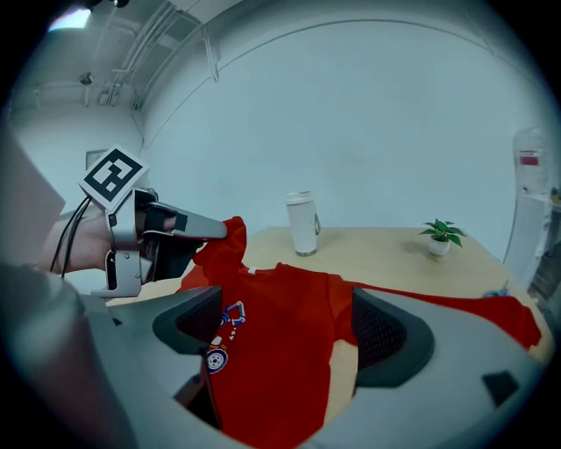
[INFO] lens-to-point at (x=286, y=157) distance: 72 centimetres
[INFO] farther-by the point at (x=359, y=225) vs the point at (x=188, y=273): 27 centimetres
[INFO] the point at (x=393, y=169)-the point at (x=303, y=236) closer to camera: The point at (x=303, y=236)
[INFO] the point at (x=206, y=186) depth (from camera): 100 centimetres
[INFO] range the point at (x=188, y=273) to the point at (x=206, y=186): 83 centimetres
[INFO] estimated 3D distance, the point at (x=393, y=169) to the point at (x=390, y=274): 59 centimetres
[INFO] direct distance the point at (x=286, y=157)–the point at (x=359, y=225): 57 centimetres
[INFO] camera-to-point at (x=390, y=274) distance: 24 centimetres
